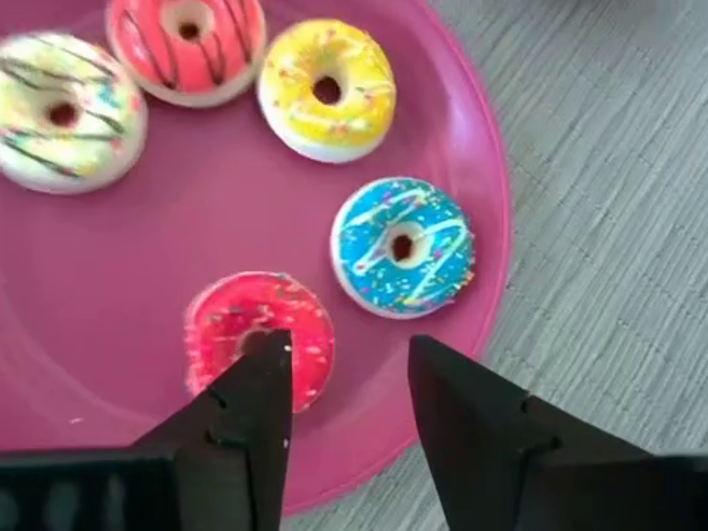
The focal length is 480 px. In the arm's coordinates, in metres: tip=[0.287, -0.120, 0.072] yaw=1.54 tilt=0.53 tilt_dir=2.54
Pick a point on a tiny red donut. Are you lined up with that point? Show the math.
Tiny red donut: at (252, 303)
Spot straight below the gripper: (276, 336)
Error right in the image ≈ -0.012 m
Error up in the image ≈ 0.013 m
Image right, in the arm's axes = (cos(yaw), sin(yaw)) = (cos(1.54), sin(1.54)) = (0.031, 1.000)
Image up, in the arm's axes = (-sin(yaw), cos(yaw)) = (-1.000, 0.031)
Move = error right * image right + error up * image up = -0.012 * (0.031, 1.000) + 0.013 * (-1.000, 0.031) = (-0.013, -0.012) m
New position = tip + move = (0.287, -0.120) + (-0.013, -0.012) = (0.274, -0.132) m
Distance to move = sqrt((-0.013)^2 + (-0.012)^2) = 0.018 m
Lined up (within 0.02 m)? 0.018 < 0.02, so yes
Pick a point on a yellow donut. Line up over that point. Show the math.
Yellow donut: at (325, 49)
Spot straight below the gripper: (276, 336)
Error right in the image ≈ 0.012 m
Error up in the image ≈ 0.107 m
Image right, in the arm's axes = (cos(yaw), sin(yaw)) = (cos(1.54), sin(1.54)) = (0.031, 1.000)
Image up, in the arm's axes = (-sin(yaw), cos(yaw)) = (-1.000, 0.031)
Move = error right * image right + error up * image up = 0.012 * (0.031, 1.000) + 0.107 * (-1.000, 0.031) = (-0.107, 0.015) m
New position = tip + move = (0.287, -0.120) + (-0.107, 0.015) = (0.180, -0.105) m
Distance to move = sqrt((-0.107)^2 + 0.015^2) = 0.108 m
Already lined up (within 0.02 m)? 0.108 >= 0.02, so no
